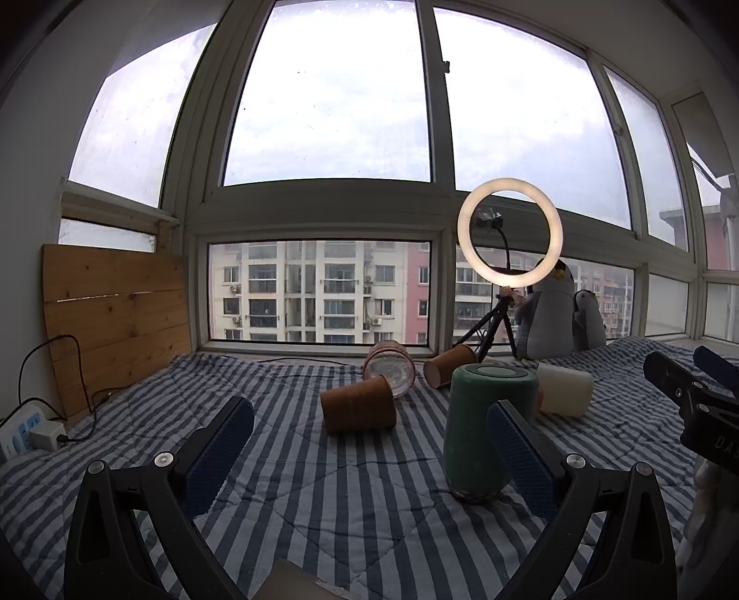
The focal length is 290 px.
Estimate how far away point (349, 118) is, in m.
0.662
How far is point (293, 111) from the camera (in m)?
0.651
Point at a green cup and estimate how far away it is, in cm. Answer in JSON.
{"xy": [475, 471], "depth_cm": 19.5}
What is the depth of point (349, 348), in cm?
75.7
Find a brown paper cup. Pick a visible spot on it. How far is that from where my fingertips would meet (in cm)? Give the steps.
Where the fingertips would meet: pixel (370, 388), depth ≈ 13.1 cm
Brown paper cup: pixel (363, 405), depth ≈ 32.3 cm
Ahead = object depth - fingertip depth = 32.3 - 13.1 = 19.2 cm
Right of the fingertips ≈ -0.9 cm
Down from the fingertips ≈ 7.2 cm
Straight-line distance = sqrt(ahead^2 + right^2 + down^2) = sqrt(19.2^2 + (-0.9)^2 + 7.2^2) = 20.5 cm
